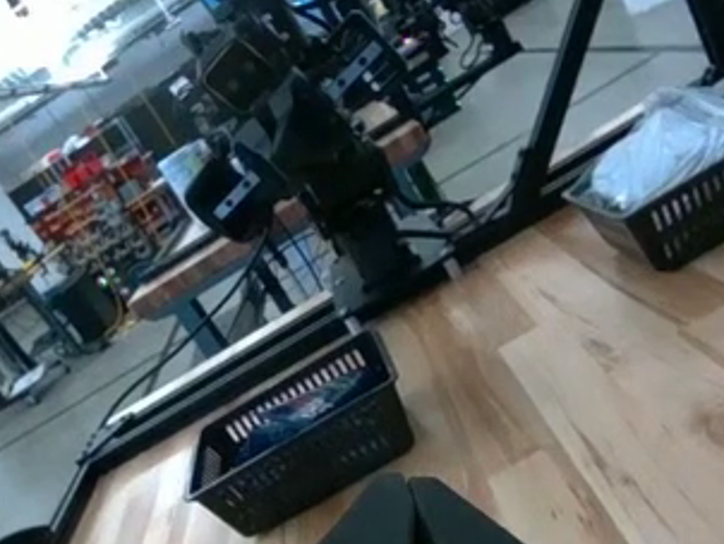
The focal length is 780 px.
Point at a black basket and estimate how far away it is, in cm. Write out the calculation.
Location: (286, 478)
Edges: (201, 502), (393, 385)
Size in pixels = √((393 - 201)² + (502 - 385)²) = 225 px
Physical size ≈ 14.1 cm
Depth = focal length × physical size / size in pixels = 780 × 14.1 / 225 = 48.9 cm
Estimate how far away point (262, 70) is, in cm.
55.8
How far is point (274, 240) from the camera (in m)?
1.765
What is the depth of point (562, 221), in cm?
69.5
